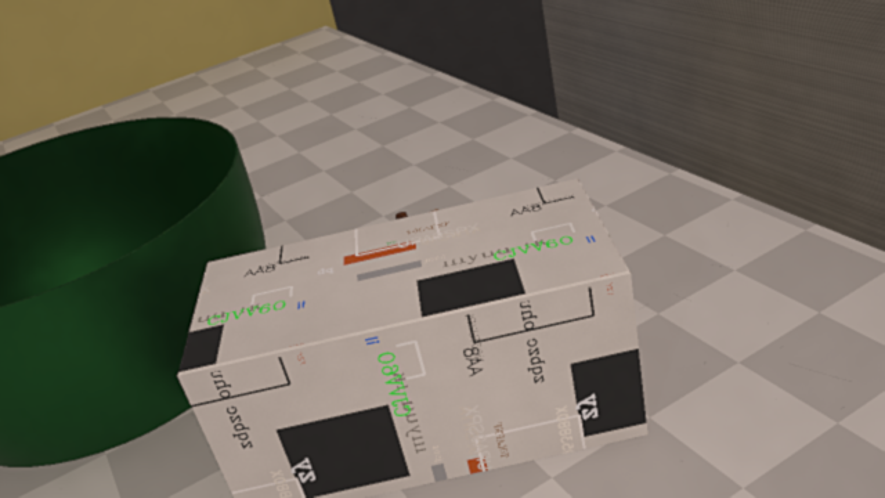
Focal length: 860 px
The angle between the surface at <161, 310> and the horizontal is 86 deg.
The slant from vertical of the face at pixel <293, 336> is 90 deg.
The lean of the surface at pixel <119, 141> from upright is 1 deg.
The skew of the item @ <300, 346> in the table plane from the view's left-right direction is 6 deg.
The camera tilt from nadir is 60 deg.
